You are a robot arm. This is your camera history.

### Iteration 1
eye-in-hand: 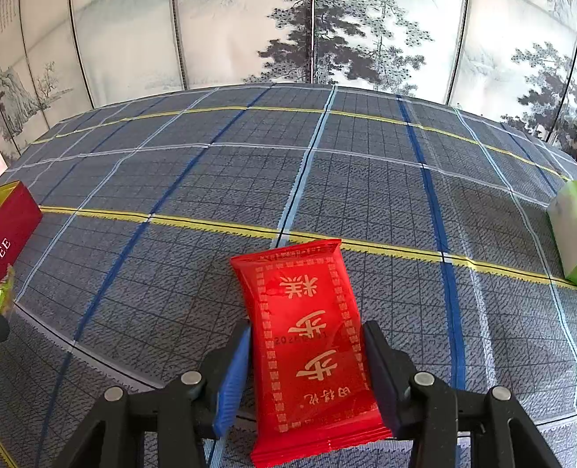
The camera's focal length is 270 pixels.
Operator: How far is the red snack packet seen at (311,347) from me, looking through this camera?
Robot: 103mm
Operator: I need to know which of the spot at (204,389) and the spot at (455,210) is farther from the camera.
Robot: The spot at (455,210)

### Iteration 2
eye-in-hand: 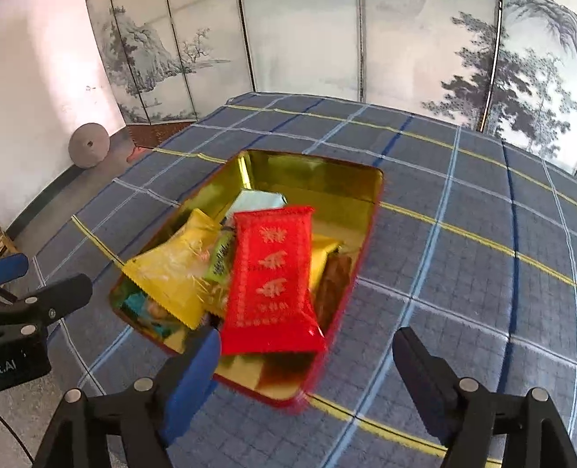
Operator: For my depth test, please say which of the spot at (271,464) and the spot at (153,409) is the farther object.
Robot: The spot at (271,464)
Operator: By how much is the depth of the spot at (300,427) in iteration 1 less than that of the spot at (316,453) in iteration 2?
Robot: 53mm
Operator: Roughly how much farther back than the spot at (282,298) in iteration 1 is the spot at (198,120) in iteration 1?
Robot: 198mm
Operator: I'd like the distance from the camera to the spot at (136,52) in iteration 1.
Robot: 759mm
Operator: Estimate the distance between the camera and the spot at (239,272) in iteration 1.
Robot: 129mm
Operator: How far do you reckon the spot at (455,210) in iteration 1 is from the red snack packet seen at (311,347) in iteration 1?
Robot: 157mm
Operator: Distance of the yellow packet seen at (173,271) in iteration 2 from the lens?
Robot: 181mm
